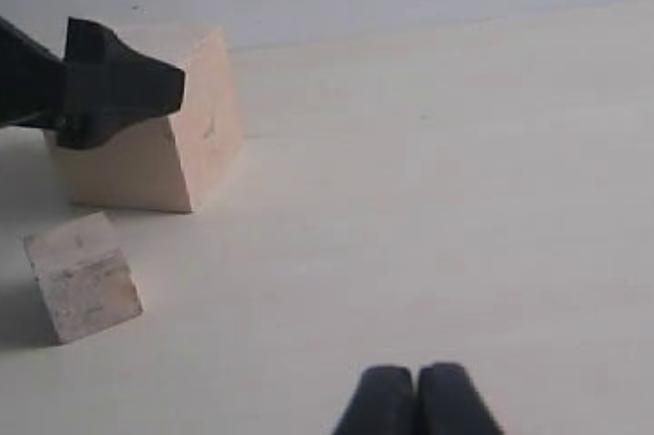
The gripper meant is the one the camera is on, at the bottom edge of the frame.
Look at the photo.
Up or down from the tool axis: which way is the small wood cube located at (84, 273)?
Down
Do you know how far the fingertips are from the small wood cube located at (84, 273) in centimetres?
Approximately 30.4 centimetres
